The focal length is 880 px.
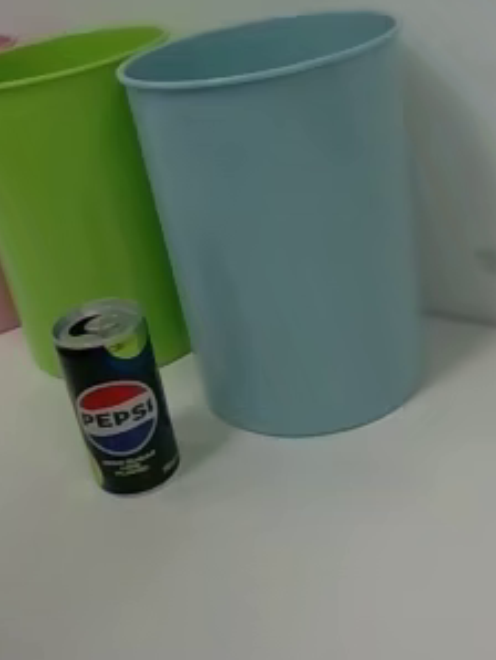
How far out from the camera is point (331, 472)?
1.632ft

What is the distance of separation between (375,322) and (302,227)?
0.080 meters

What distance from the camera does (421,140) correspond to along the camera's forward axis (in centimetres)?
55.7

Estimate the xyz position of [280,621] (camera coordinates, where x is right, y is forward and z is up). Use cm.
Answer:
(1.4, 41.1, -13.3)

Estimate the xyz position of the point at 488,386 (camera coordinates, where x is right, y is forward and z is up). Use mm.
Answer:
(147, 544, -34)

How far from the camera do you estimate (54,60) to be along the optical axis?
0.639 meters

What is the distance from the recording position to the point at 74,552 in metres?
0.475

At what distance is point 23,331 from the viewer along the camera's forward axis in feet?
2.373

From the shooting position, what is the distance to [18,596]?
0.453 meters

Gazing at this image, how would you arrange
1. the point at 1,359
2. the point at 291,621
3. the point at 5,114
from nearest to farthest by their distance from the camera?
the point at 291,621
the point at 5,114
the point at 1,359

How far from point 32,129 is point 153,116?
0.384 feet

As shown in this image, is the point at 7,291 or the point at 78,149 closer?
the point at 78,149

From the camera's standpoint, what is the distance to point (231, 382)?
53.6 cm

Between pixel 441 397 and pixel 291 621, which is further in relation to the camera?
pixel 441 397

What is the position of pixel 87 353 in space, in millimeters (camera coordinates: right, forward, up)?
(-85, 462, -12)

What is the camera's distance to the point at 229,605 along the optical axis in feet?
1.396

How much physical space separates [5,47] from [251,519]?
0.422 meters

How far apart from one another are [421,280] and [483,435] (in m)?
0.141

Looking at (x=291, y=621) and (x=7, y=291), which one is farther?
(x=7, y=291)

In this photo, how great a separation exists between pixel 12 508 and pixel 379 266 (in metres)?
0.256

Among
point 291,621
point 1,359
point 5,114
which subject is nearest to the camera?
point 291,621

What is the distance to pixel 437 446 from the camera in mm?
501

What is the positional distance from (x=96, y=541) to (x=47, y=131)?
0.246m
